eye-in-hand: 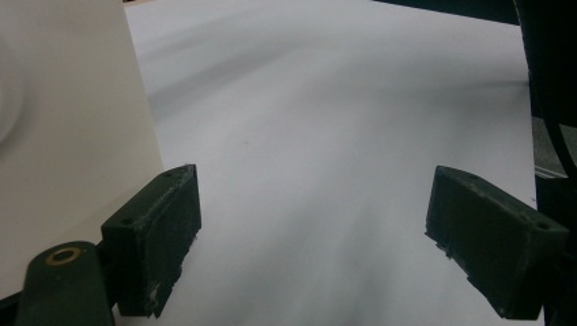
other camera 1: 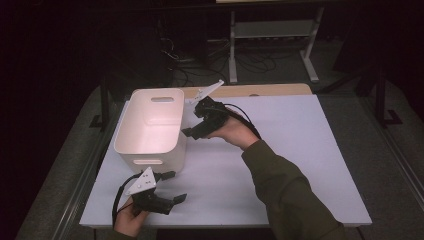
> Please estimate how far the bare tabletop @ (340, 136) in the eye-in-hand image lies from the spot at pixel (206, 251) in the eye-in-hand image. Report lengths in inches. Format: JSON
{"estimate_in": 4.9}
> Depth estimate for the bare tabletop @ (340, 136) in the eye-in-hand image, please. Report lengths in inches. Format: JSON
{"estimate_in": 8.5}
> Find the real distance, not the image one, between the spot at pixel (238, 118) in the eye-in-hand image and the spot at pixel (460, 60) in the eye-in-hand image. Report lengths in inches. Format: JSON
{"estimate_in": 11.0}
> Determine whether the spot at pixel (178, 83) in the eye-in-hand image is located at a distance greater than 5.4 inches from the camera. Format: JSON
{"estimate": true}
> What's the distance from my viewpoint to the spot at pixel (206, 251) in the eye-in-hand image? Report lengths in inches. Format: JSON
{"estimate_in": 5.5}
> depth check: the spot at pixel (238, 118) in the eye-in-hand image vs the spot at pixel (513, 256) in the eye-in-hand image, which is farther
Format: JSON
{"estimate": "spot at pixel (238, 118) in the eye-in-hand image"}
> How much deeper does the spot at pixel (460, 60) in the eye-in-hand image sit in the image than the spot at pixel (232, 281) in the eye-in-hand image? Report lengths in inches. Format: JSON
{"estimate_in": 8.4}
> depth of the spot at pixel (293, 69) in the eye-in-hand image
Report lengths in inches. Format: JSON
{"estimate_in": 11.7}
